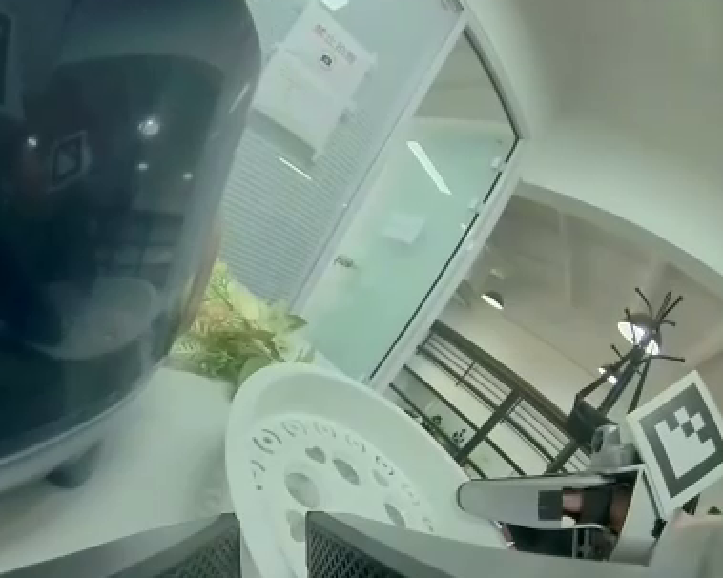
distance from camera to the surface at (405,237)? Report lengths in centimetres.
204.7 centimetres
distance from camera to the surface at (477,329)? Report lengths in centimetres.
552.6 centimetres
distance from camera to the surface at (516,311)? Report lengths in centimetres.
530.7 centimetres
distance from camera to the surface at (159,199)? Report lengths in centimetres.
7.3 centimetres
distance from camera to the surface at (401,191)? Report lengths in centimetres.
207.1 centimetres
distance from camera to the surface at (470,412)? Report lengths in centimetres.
184.5 centimetres
